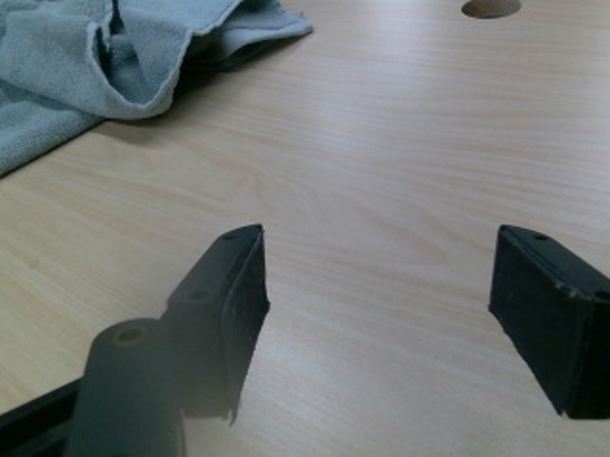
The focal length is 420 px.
Q1. Which of the two, the point at [500, 160] or the point at [203, 185], is further from the camera?
A1. The point at [203, 185].

Q2. How much further from the camera does the point at [521, 189] appear to be than the point at [595, 423] in centimeters? A rough figure will do. Spell it out.
A2. Seven centimetres.

Q3. I need to know which of the point at [67, 292] and the point at [193, 307] is farther from the camera.
A3. The point at [67, 292].

Q4. Camera distance of the point at [391, 46] in centimeters? A rough figure will do. Spell it out.
A4. Thirty-three centimetres.

